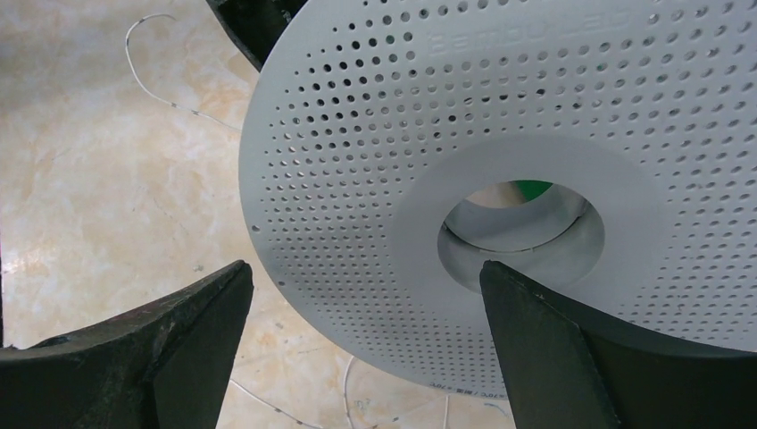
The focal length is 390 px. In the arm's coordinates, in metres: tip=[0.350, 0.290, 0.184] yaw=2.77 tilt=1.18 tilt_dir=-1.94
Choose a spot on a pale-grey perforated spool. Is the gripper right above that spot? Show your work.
Pale-grey perforated spool: pixel (427, 100)
Where the gripper would land: (368, 270)
Offset right in the picture ≈ 0.017 m
Offset up in the picture ≈ 0.037 m
Picture right, in the arm's axes = (cos(yaw), sin(yaw)) = (cos(2.77), sin(2.77)) = (-0.932, 0.363)
Picture up, in the arm's axes = (-sin(yaw), cos(yaw)) = (-0.363, -0.932)
Move = offset right · picture right + offset up · picture up = 0.017 · (-0.932, 0.363) + 0.037 · (-0.363, -0.932) = (-0.029, -0.028) m
Goal = tip + move = (0.350, 0.290) + (-0.029, -0.028) = (0.321, 0.262) m
Length of the move = √((-0.029)² + (-0.028)²) = 0.040 m
Lined up (within 0.02 m)? 0.040 ≥ 0.02, so no
